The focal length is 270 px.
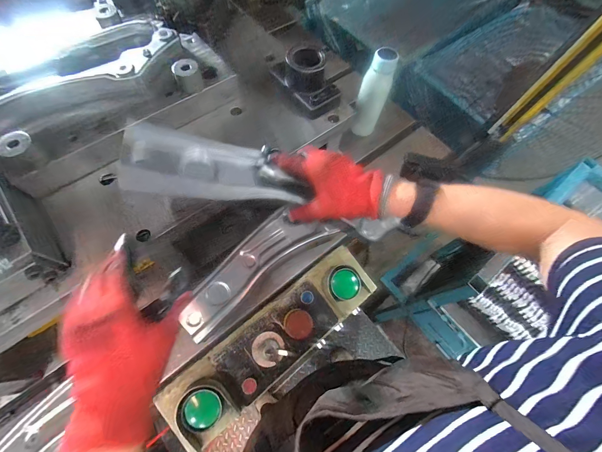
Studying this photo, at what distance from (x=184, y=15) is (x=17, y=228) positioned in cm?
45.4

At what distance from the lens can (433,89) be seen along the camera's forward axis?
1.744 metres

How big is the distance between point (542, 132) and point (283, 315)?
1.298m

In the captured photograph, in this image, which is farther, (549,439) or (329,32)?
(329,32)

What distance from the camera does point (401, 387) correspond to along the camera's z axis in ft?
0.833

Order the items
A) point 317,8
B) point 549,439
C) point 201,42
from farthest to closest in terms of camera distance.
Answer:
point 317,8
point 201,42
point 549,439

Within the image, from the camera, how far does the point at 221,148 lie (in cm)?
35.6

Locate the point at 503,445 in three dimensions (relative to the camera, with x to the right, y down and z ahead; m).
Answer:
(0.132, 0.143, 0.179)

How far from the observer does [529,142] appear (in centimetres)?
123.4

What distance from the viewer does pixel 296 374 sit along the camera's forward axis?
1.224 meters

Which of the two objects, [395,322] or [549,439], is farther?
[395,322]

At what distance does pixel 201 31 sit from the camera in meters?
0.521

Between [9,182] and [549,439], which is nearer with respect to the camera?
[549,439]

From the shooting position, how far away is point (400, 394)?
24.8cm

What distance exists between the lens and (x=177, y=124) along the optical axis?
464mm

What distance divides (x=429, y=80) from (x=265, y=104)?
163.4 cm

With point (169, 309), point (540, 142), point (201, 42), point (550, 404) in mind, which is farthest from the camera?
point (540, 142)

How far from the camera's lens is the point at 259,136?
529 millimetres

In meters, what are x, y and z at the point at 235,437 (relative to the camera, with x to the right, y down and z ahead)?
(-0.267, 0.862, 1.113)

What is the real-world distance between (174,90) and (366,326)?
1243 millimetres

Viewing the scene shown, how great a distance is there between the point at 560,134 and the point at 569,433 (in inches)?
52.77

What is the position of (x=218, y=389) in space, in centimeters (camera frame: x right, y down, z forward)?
(-16.2, 32.2, 53.8)

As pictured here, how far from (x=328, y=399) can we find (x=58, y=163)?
484mm
